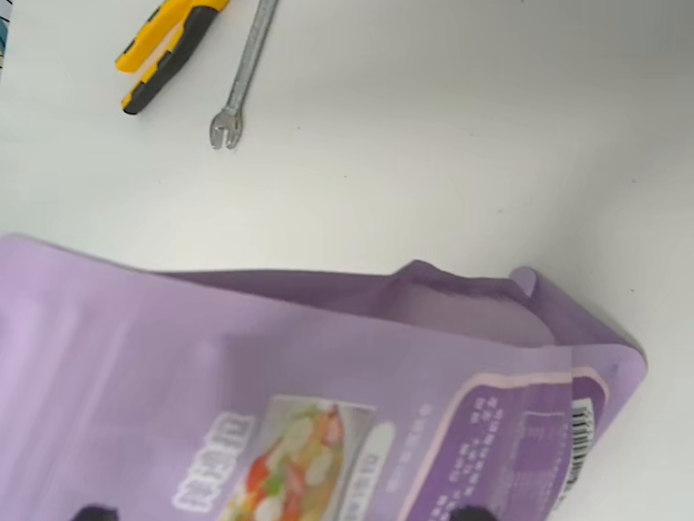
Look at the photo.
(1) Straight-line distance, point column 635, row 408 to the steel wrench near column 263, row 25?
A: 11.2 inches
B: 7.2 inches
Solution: A
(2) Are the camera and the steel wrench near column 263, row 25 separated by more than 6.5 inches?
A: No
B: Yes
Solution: B
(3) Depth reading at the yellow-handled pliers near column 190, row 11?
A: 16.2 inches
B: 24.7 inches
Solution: A
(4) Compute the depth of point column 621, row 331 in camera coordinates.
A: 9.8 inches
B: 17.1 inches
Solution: A
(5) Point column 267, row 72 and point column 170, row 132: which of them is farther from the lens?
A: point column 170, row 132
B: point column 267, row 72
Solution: A
